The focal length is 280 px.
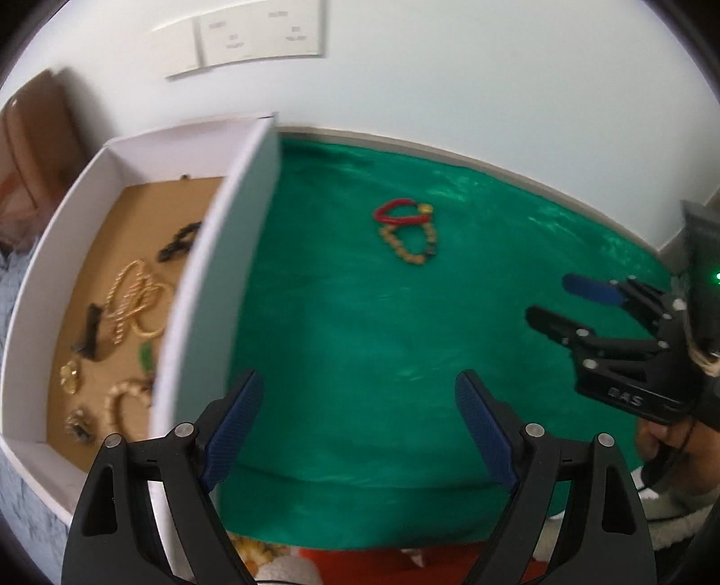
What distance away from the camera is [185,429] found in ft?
0.220

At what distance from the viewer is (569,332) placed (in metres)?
0.136

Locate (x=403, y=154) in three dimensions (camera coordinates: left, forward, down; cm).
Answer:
(-6.6, 36.4, -21.2)

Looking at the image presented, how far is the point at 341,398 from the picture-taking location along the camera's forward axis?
247 mm

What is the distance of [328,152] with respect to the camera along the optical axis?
36.2 centimetres

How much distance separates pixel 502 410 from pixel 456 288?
247 millimetres

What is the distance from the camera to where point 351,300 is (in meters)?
0.291

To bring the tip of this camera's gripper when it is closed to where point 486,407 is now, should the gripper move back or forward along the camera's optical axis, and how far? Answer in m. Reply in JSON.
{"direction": "back", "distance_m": 0.047}

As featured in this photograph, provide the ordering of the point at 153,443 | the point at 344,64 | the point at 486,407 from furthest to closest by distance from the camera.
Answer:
the point at 344,64, the point at 486,407, the point at 153,443

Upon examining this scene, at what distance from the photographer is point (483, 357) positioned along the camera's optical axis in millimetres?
280

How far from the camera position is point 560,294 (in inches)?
13.08

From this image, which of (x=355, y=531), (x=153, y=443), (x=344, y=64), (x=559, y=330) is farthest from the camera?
(x=344, y=64)

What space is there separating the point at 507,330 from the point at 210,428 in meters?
0.318

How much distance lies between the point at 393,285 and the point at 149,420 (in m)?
0.303

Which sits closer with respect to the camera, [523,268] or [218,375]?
[218,375]

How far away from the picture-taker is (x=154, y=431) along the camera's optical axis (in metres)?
0.127

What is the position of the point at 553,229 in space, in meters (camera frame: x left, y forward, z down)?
(-0.335, 0.382, -0.119)

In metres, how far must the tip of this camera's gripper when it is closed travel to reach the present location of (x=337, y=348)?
0.139

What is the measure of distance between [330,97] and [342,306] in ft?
0.927

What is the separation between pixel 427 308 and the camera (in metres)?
0.297

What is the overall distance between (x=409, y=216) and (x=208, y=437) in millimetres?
331

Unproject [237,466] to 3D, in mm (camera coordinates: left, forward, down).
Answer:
(112, 206, 155)

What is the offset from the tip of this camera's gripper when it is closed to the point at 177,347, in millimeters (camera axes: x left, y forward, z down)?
(118, 23, -3)

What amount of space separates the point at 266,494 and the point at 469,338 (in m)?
0.262

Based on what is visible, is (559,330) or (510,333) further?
(510,333)

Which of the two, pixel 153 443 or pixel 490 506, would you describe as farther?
pixel 490 506

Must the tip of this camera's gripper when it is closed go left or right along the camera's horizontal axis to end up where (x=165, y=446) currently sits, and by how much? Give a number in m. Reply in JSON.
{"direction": "left", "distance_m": 0.056}
